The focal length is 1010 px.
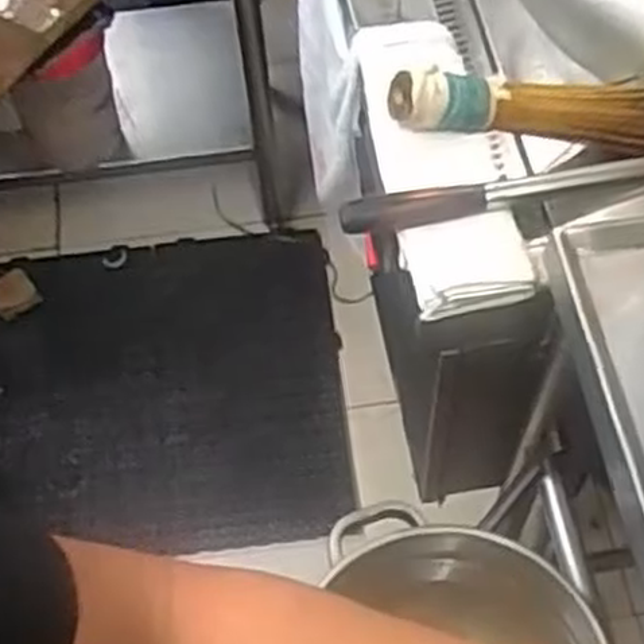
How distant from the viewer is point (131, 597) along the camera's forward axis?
382mm

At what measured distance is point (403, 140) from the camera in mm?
992

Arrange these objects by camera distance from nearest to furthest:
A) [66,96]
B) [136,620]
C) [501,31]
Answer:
[136,620], [501,31], [66,96]

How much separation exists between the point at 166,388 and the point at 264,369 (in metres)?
0.168

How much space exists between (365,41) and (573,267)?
13.26 inches

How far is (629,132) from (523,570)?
41.4 centimetres

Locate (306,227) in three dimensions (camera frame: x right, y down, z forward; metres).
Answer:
(-0.028, -0.173, 1.870)

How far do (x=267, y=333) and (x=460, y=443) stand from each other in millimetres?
718

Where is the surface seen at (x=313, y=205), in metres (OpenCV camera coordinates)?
(-0.016, -0.209, 1.838)

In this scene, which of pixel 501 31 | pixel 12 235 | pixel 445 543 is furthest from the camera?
pixel 12 235

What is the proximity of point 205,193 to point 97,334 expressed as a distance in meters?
0.334

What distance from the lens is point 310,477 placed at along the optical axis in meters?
1.632

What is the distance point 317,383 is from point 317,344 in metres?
0.083

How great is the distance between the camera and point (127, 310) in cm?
180.1

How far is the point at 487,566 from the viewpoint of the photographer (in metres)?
0.895

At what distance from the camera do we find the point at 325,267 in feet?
6.084

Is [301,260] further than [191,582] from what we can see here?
Yes

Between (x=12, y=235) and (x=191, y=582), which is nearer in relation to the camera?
(x=191, y=582)

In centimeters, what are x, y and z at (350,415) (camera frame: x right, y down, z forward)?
(5.0, 16.1, 173.1)

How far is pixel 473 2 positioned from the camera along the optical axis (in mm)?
1129

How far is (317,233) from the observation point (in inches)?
73.54

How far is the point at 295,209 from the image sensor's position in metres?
1.861

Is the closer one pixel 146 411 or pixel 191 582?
pixel 191 582
